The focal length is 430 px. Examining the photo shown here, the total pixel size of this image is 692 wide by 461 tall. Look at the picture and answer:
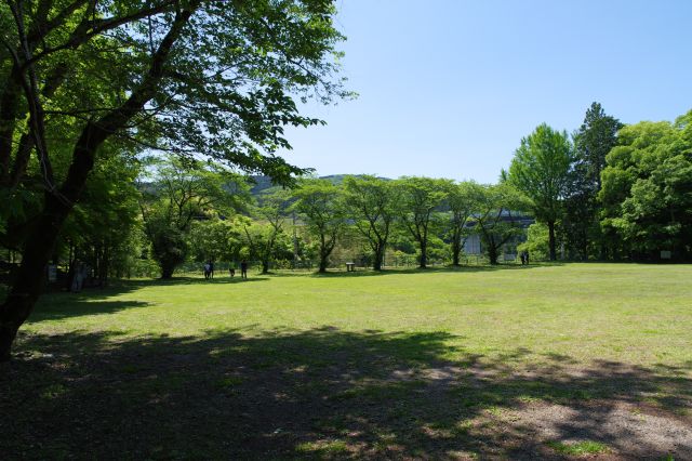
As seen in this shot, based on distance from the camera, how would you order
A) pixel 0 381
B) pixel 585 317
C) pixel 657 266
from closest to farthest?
pixel 0 381 < pixel 585 317 < pixel 657 266

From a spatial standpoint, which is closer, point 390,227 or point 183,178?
point 183,178

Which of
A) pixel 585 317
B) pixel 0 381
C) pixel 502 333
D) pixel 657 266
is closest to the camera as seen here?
pixel 0 381

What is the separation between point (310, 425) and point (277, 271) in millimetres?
41813

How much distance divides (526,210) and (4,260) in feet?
149

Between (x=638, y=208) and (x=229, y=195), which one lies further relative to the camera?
(x=638, y=208)

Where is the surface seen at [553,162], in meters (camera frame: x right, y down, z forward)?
(24.50, -8.00, 51.44)

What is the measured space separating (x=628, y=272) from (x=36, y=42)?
2980 centimetres

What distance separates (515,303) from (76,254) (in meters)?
19.1

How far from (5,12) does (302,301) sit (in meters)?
10.7

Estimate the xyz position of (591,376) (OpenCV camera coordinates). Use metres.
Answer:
(2.93, 1.73, 5.18)

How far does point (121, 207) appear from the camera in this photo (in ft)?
49.3

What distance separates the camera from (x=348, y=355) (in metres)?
6.71

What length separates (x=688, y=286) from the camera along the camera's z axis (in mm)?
15547

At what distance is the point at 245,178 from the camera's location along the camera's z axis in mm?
7320

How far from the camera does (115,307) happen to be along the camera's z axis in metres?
13.3

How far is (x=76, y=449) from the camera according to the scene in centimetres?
359

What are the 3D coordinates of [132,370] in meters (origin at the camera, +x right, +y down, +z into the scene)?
(-2.96, 1.94, 6.02)

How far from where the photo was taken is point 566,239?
55.6 metres

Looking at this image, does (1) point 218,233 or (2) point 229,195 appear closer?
(2) point 229,195

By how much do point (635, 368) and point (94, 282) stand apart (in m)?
24.0

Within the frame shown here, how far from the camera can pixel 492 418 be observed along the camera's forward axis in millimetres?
3922

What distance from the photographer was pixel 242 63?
6.43 m
